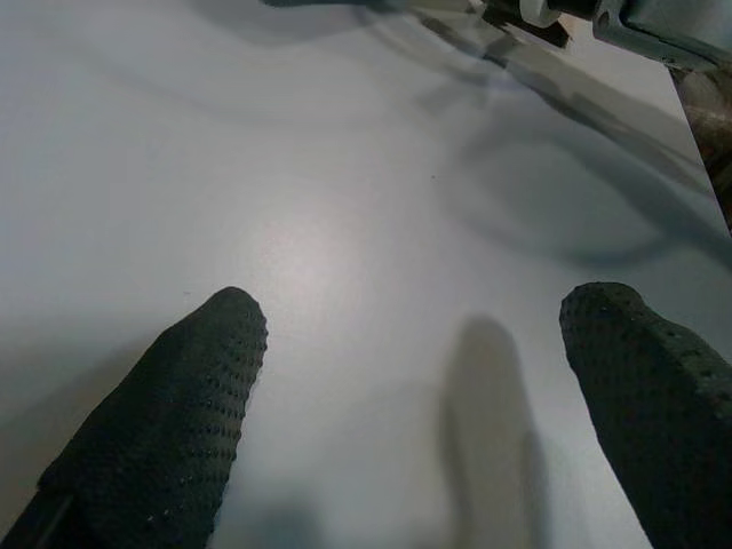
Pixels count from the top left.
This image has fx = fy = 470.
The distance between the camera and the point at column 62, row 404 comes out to 8.7 centimeters.
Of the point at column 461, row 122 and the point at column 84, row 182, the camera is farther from the point at column 461, row 122.
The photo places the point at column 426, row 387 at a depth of 10.8 centimeters.
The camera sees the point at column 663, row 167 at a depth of 20.2 centimeters.
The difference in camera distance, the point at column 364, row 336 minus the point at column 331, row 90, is -5.3 centimeters.
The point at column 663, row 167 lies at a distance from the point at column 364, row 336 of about 17.0 centimeters.
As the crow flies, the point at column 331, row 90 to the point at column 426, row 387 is 11.1 centimeters.
